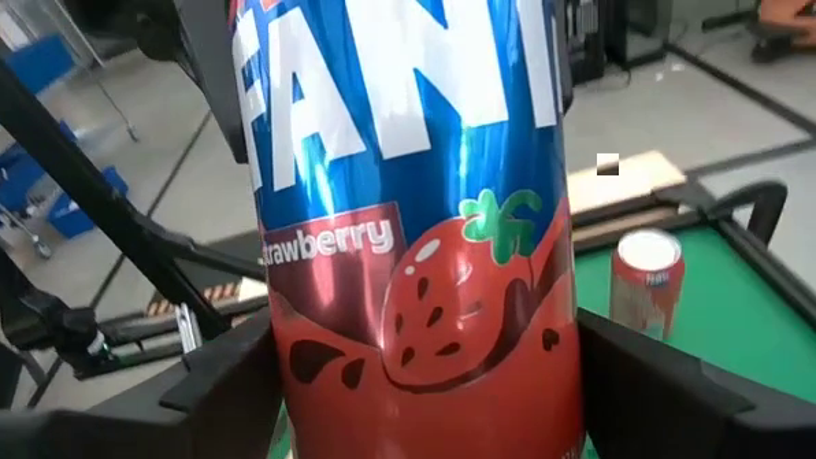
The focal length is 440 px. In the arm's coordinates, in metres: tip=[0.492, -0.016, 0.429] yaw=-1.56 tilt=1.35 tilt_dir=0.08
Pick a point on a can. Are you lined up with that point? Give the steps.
Can: pixel (400, 97)
Going straight down, the gripper lands at: (422, 323)
Offset right in the image ≈ 0.011 m, ignoring height (the point only appears left of the landing spot because of the viewpoint)
Offset up in the image ≈ -0.007 m, ignoring height (the point only appears above the landing spot because of the viewpoint)
Image right, in the arm's axes = (cos(yaw), sin(yaw)) = (cos(-1.56), sin(-1.56)) = (0.011, -1.000)
Image up, in the arm's axes = (-sin(yaw), cos(yaw)) = (1.000, 0.011)
Move = offset right × image right + offset up × image up = 0.011 × (0.011, -1.000) + (-0.007) × (1.000, 0.011) = (-0.007, -0.011) m
Target = tip + move = (0.492, -0.016) + (-0.007, -0.011) = (0.485, -0.027) m
Distance to move = √((-0.007)² + (-0.011)²) = 0.013 m
Lined up (within 0.02 m)? 0.013 < 0.02, so yes
